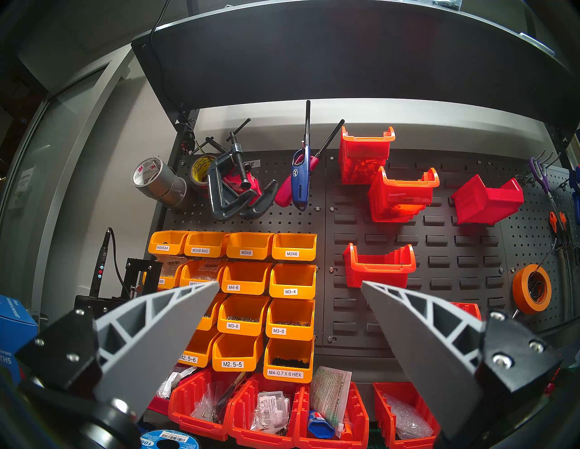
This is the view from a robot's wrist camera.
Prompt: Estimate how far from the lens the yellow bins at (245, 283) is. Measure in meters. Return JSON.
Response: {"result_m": 0.445}

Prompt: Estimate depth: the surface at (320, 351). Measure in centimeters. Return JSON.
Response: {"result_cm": 45.8}

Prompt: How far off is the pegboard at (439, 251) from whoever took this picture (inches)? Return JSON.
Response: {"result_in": 19.1}

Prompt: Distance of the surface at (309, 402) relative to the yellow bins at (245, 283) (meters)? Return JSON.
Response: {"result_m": 0.253}

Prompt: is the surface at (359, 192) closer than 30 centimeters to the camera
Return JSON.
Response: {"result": false}

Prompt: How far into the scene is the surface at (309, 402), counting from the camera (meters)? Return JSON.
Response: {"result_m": 0.362}

